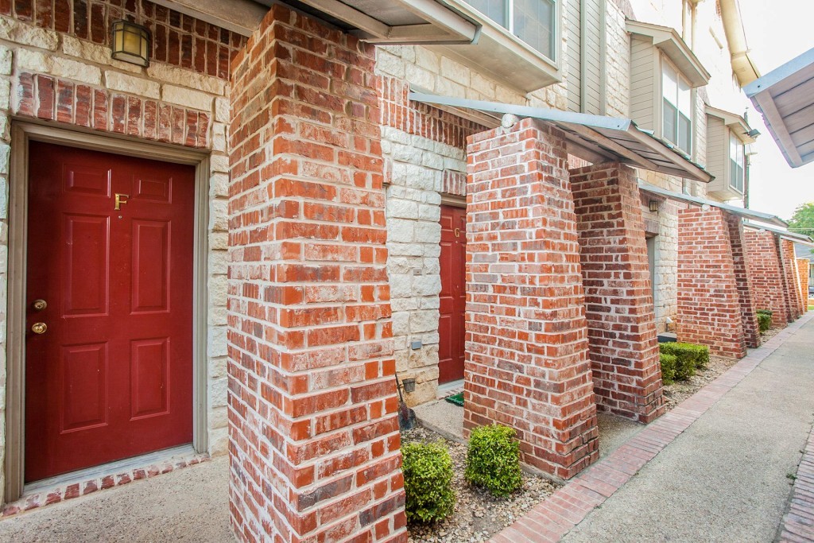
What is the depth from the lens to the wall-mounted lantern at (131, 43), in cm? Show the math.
Edge pixels: (130, 21), (130, 63)
Actual size across the view ≈ 26.5 cm
Apparent size = 63 - 21 = 42 px
Focal length ≈ 420 px
Depth = focal length · actual size / apparent size = 420 · 26.5 / 42 = 265.0 cm
